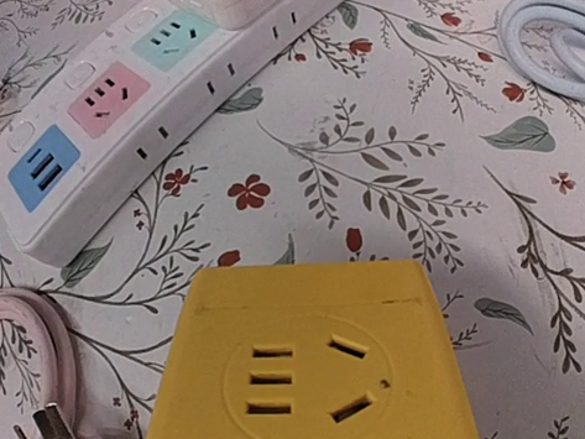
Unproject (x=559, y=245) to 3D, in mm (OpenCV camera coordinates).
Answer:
(104, 9, 141)

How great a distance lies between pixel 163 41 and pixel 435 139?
131 mm

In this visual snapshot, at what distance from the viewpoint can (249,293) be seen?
8.9 centimetres

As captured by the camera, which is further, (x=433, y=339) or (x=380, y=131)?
(x=380, y=131)

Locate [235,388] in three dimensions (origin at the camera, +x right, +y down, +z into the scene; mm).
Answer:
(-10, 30, 70)

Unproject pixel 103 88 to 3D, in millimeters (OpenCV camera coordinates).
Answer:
(-87, -61, 176)

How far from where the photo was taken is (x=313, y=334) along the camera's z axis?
0.257 feet

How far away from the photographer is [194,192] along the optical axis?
0.179 m

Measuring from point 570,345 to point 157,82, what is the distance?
0.641ft

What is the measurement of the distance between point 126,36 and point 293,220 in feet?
0.418

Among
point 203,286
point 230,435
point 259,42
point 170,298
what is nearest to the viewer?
point 230,435

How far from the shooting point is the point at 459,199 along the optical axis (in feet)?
0.513

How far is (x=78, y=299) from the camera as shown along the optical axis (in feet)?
0.557

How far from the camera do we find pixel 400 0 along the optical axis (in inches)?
8.15

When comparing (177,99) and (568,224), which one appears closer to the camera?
(568,224)

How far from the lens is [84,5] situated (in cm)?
26.8

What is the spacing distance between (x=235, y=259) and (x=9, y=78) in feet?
0.792

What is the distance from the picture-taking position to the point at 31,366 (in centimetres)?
16.1

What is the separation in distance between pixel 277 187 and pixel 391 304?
0.321 ft

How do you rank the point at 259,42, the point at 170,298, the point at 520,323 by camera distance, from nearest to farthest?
the point at 520,323, the point at 170,298, the point at 259,42

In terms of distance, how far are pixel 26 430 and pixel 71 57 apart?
8.85 inches

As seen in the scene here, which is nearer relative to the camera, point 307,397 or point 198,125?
point 307,397

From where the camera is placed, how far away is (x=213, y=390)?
69 millimetres
